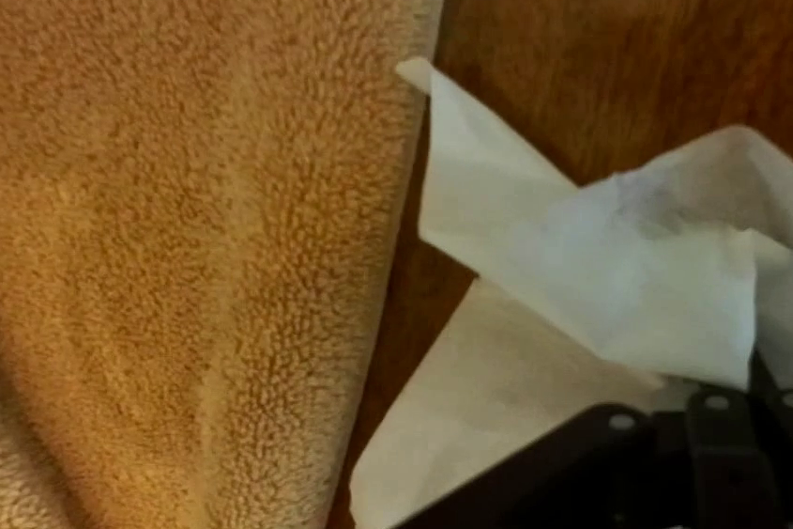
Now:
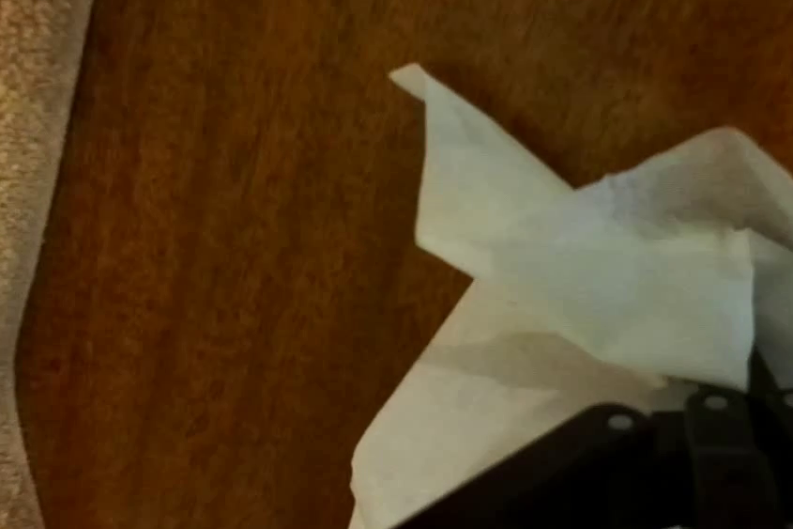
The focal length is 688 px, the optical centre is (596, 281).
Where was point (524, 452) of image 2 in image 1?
on the gripper
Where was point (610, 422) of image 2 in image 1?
on the gripper
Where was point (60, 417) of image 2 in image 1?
out of view
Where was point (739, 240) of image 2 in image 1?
moved
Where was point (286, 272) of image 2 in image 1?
out of view
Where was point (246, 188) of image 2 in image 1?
hidden
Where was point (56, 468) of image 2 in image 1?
out of view
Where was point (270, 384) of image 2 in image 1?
out of view
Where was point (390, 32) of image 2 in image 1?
hidden
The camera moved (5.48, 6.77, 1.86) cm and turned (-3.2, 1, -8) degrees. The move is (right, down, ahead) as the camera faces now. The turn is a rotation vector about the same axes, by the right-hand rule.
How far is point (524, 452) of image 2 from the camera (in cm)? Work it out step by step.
In image 1: it moves with the camera, so can't triangulate
Depth by eye ~ 11.2 cm
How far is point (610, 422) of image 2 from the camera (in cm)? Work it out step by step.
In image 1: it moves with the camera, so can't triangulate
Depth by eye ~ 11.9 cm
